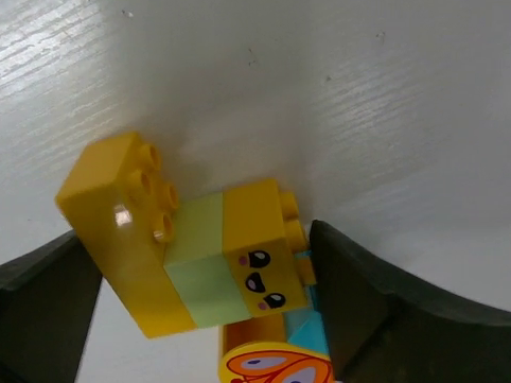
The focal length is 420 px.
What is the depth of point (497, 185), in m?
0.144
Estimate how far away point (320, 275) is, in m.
0.130
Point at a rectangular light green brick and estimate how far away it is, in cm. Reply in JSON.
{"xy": [196, 266], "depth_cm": 12.0}
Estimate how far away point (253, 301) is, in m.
0.127
